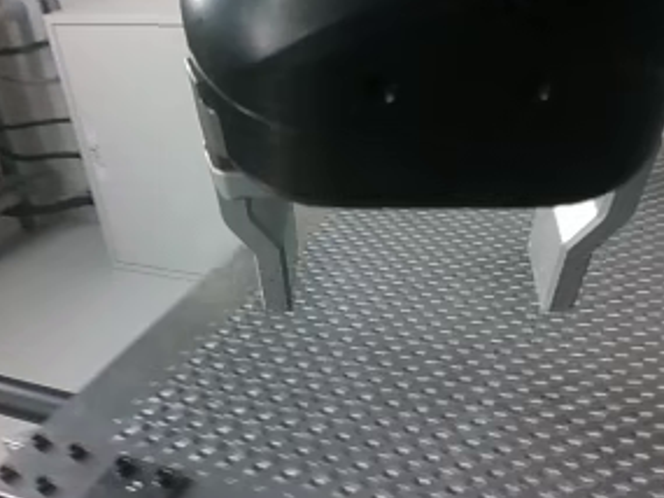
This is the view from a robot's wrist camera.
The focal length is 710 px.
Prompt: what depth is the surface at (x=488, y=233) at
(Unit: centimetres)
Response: 68.5

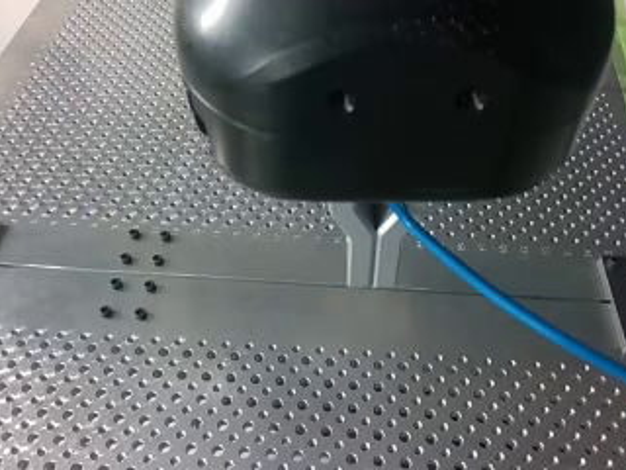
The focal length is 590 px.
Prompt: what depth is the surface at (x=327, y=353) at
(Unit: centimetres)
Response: 49.5

